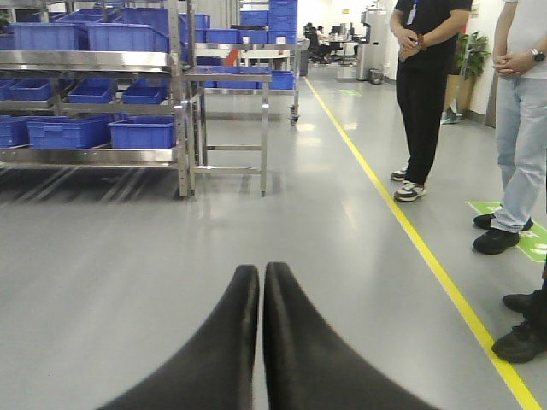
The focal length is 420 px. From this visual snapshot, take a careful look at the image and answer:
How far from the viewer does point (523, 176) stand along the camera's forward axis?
6.661ft

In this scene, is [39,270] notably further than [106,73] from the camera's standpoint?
No

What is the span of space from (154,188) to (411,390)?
2.051m

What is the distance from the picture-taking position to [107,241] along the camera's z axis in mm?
2135

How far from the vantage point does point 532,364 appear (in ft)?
4.551

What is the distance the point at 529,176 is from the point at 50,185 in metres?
2.815

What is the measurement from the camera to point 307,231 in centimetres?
226.9

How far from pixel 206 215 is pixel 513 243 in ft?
5.295

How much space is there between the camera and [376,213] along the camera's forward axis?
2514mm

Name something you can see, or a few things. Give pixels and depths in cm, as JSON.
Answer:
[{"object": "steel shelf rack", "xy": [95, 60], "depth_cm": 225.5}]

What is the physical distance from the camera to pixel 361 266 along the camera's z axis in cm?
193.8

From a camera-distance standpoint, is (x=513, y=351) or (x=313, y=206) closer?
(x=513, y=351)

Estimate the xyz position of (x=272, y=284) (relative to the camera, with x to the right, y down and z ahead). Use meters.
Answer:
(0.002, 0.023, 0.101)

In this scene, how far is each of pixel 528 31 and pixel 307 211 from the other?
139.4 centimetres

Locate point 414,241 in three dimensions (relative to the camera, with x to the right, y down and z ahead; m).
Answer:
(0.778, 0.281, 2.195)

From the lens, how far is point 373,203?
2.659 meters

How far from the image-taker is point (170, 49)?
248.0cm
